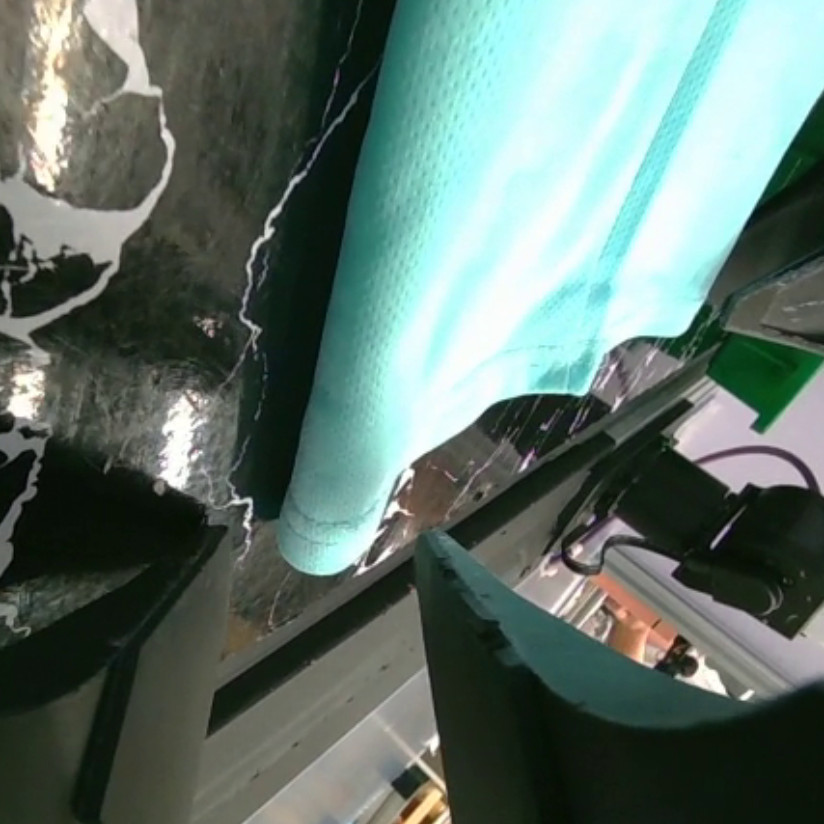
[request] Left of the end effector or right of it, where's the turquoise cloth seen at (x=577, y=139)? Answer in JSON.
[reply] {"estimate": "right"}
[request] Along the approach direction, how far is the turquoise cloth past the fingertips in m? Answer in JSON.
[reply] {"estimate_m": 0.049}
